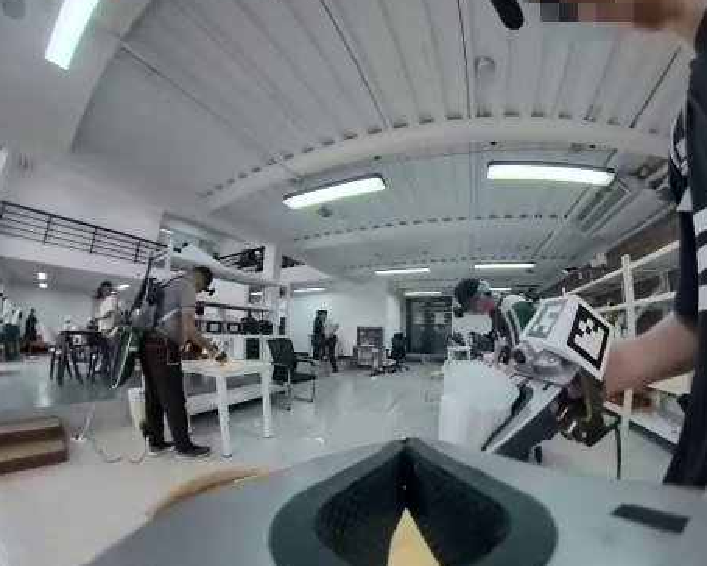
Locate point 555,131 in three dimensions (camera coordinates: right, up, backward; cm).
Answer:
(156.5, 135.7, -139.5)

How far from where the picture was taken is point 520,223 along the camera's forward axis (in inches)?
122.94

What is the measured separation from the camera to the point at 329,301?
5404mm

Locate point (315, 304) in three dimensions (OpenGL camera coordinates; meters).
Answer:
(-0.889, -0.491, -5.489)

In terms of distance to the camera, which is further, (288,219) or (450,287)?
(450,287)

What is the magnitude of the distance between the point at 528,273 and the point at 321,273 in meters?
4.486

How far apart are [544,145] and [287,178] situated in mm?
2652

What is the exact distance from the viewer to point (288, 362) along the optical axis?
3.307m

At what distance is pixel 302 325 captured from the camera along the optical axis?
18.074 feet

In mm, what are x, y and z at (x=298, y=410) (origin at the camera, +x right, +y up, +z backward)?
(-790, -1664, -2854)

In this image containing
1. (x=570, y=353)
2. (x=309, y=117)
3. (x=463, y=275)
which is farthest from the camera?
(x=463, y=275)

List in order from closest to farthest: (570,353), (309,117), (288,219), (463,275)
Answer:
(570,353)
(309,117)
(288,219)
(463,275)

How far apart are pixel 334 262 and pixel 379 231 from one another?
152.1 cm

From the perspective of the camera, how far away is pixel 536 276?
408.2cm

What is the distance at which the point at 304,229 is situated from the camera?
4.297 meters

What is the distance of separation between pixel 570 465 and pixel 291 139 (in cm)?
390.0

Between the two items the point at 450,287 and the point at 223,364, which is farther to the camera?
the point at 450,287

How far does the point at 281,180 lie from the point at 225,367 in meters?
1.993

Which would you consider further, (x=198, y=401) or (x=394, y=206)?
(x=394, y=206)

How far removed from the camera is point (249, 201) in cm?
339.4

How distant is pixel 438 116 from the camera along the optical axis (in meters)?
1.807

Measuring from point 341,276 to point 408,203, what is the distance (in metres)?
2.395

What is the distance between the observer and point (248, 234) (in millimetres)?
3885
